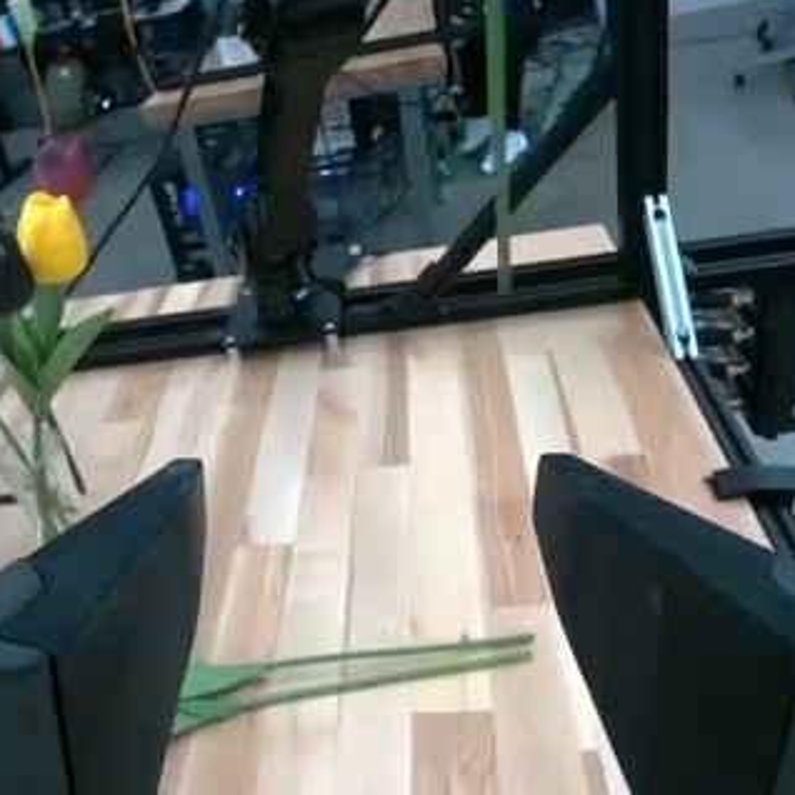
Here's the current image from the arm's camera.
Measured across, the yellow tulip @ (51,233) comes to 1.2in.
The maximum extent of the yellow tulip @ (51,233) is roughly 1.8in.
